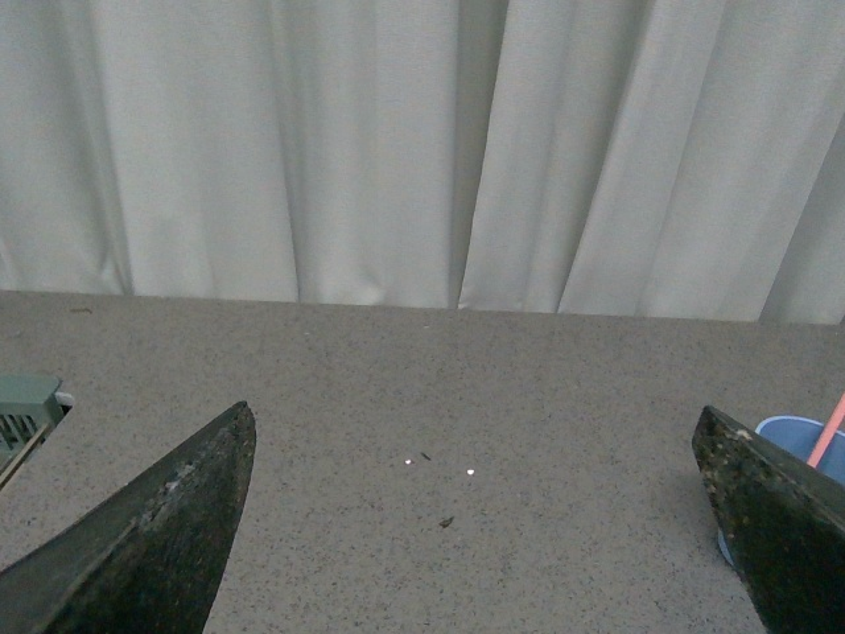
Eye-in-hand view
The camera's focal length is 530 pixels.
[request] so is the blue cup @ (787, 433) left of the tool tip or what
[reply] No
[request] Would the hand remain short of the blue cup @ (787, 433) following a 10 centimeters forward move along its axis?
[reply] Yes
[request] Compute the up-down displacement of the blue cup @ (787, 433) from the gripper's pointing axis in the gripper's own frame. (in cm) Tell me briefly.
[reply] Moving 18.7 centimeters down aligns it.
